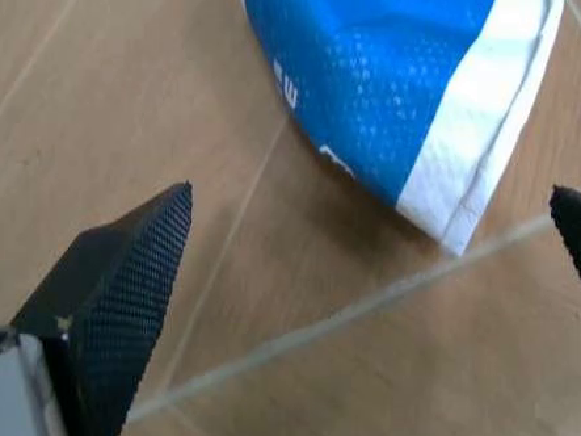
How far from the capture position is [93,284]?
0.272ft

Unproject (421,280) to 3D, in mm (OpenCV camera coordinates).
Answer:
(49, 17, 155)

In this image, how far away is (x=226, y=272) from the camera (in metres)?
0.172

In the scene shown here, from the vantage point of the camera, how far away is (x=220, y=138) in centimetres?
18.9

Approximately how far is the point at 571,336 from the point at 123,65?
0.692ft

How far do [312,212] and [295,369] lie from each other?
0.046 metres

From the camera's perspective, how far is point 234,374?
0.160m

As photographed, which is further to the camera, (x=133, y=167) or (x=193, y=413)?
(x=133, y=167)

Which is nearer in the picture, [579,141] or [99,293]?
[99,293]

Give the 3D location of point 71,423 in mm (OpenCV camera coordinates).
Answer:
(-38, 27, 78)

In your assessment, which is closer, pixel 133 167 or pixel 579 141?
pixel 579 141

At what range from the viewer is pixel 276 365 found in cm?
15.8

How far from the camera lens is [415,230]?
0.527ft

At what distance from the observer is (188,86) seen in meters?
0.201

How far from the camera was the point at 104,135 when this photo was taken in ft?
0.665

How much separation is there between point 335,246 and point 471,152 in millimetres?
60

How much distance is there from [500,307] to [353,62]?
0.273ft
